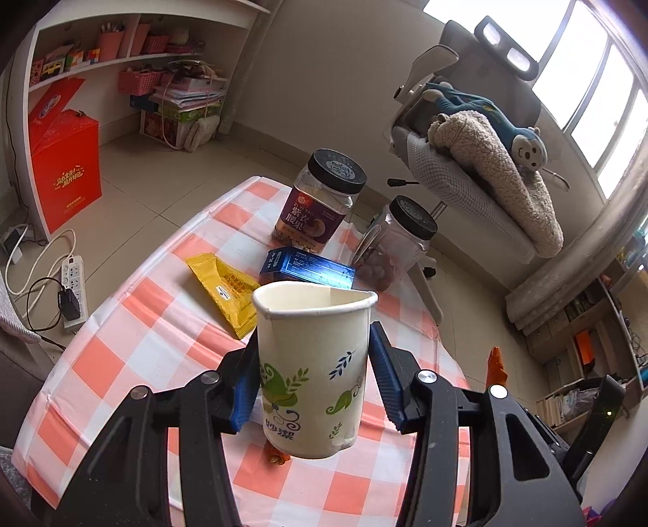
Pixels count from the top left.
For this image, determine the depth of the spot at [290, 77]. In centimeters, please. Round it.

94

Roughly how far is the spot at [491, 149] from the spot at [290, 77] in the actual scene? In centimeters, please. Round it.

101

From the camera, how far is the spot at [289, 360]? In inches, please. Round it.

3

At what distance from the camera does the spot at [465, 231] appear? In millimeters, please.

1233

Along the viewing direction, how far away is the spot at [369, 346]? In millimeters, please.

107

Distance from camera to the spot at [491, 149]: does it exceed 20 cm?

Yes.

